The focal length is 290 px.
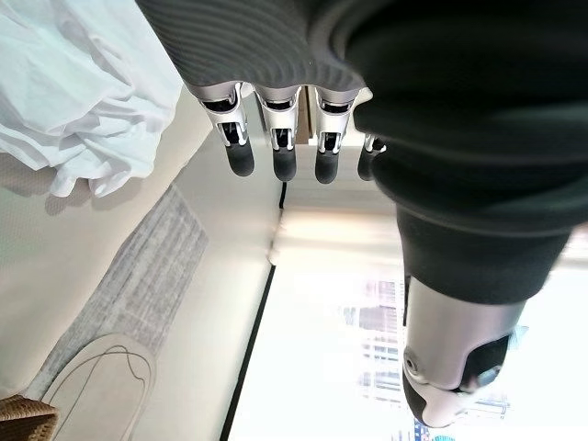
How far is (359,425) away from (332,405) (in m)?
0.195

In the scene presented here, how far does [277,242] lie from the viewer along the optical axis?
8.121 ft

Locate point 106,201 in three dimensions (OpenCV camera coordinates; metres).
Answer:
(-0.252, -0.046, 0.374)

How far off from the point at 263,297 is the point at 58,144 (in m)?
2.155

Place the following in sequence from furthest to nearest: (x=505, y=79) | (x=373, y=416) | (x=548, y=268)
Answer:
(x=373, y=416) → (x=548, y=268) → (x=505, y=79)

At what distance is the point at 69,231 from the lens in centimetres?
34.5

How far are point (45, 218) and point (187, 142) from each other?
269 millimetres

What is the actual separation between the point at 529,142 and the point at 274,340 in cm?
225.0

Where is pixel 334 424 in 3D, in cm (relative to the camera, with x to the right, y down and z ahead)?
(21.3, 116.4, 178.7)

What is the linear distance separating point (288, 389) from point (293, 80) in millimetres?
2131

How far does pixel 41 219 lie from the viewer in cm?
31.5

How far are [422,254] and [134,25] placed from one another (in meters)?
0.449

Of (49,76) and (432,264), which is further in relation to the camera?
(49,76)

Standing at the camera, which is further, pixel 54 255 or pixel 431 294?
pixel 54 255

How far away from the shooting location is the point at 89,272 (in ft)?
1.320

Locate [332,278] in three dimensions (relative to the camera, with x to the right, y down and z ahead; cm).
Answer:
(26.8, 35.6, 241.4)

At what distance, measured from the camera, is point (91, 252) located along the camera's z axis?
385 mm

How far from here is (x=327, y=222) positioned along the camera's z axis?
257.0cm

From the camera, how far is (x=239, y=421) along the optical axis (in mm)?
1837

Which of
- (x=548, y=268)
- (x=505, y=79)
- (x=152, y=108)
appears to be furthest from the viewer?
(x=152, y=108)

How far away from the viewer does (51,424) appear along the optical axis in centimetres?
50.5

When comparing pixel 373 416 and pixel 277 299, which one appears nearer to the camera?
pixel 373 416

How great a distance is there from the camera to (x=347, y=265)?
240.1 centimetres
